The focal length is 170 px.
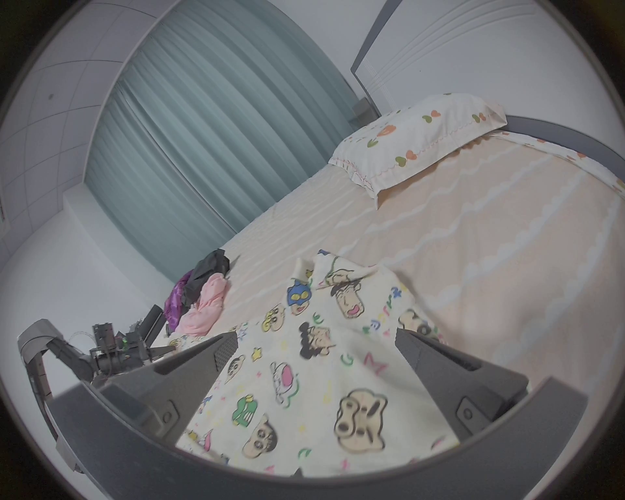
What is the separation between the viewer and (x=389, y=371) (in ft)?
0.320

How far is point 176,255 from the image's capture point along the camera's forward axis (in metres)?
1.864

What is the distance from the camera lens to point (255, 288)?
38.5 centimetres

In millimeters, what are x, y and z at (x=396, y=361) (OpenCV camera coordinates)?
(61, 80, 100)

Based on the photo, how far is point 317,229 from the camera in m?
0.403

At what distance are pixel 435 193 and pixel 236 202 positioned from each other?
1.628 meters

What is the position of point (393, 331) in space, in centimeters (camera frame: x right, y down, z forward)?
(6.7, 6.7, 12.3)

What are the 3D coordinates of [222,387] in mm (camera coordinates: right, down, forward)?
(-139, 213, 197)

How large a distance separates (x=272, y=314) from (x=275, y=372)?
88 mm

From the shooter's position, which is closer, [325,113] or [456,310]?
[456,310]

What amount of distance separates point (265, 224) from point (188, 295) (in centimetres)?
50.3

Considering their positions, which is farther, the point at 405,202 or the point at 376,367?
the point at 405,202

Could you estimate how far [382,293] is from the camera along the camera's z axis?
0.154 meters

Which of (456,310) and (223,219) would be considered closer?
(456,310)

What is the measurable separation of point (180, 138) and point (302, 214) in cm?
161.6

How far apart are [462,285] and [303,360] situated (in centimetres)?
17.9

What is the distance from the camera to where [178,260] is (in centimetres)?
191.4

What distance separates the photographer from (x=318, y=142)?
4.134 feet

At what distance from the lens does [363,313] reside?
156mm

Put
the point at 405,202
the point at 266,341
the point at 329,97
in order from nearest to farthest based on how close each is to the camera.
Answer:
the point at 266,341, the point at 405,202, the point at 329,97

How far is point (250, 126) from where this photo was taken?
3.766 feet

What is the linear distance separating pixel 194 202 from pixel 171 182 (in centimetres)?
34.7

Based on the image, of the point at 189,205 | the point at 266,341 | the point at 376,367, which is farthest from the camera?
the point at 189,205
